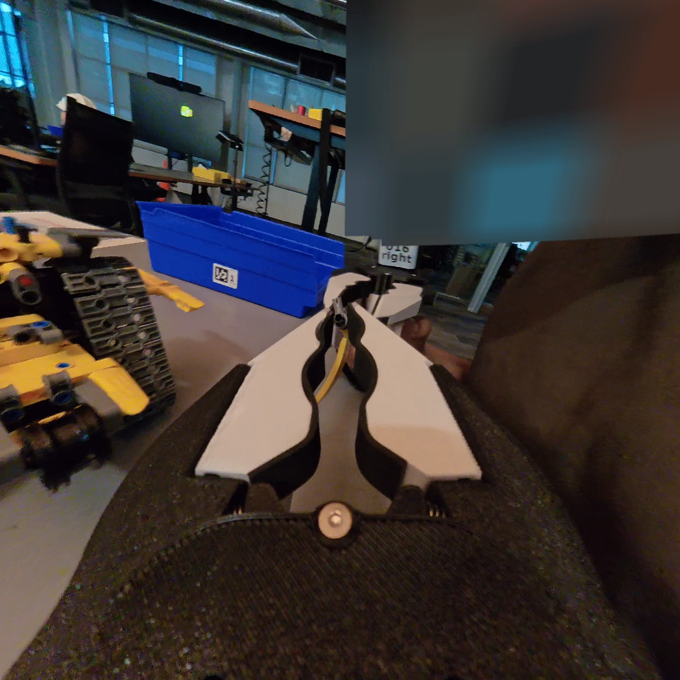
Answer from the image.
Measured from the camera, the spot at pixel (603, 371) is 0.176 m away.
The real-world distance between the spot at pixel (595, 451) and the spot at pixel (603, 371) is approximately 0.049 m.
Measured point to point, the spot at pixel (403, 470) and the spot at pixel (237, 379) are 0.056 m apart.
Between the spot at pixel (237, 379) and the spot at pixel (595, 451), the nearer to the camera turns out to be the spot at pixel (237, 379).
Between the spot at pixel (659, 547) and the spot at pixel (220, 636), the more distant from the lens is the spot at pixel (659, 547).
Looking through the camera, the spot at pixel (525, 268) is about 0.274 m away.
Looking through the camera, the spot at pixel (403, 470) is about 0.065 m away.
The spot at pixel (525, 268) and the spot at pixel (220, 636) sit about 0.324 m from each other.
